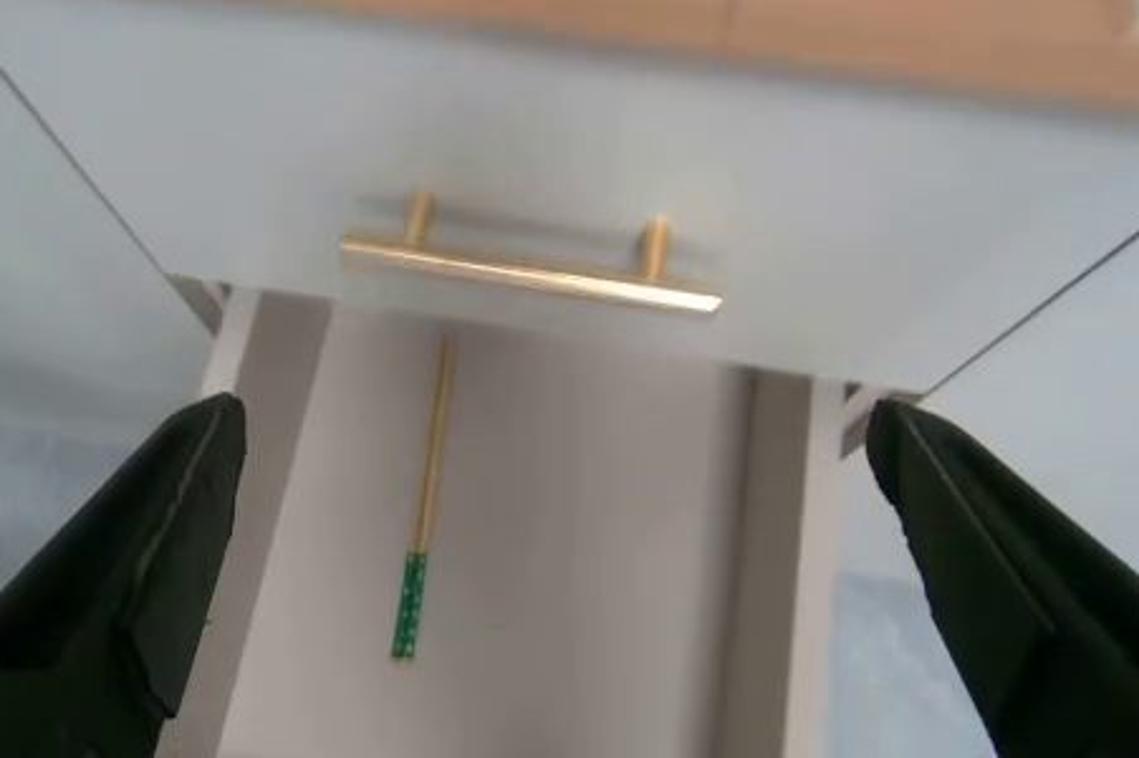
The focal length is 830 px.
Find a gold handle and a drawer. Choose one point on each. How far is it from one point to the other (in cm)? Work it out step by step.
Gold handle: pixel (642, 289), depth ≈ 29.5 cm
Drawer: pixel (890, 216), depth ≈ 25.5 cm
Difference across the image ≈ 7.2 cm
Depth difference = 29.5 - 25.5 = 4.0 cm
Total distance = √(difference across the image² + depth difference²) = √(7.2² + 4.0²) = 8.2 cm
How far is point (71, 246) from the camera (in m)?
0.360
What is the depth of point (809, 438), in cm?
42.1
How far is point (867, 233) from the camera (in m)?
0.265
